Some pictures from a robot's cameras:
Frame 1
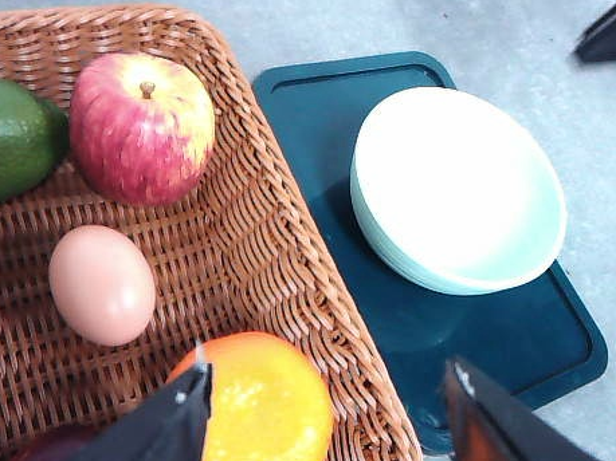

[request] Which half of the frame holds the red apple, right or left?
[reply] left
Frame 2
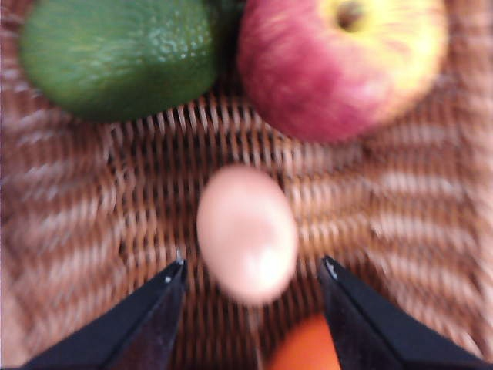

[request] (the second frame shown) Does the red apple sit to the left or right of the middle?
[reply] right
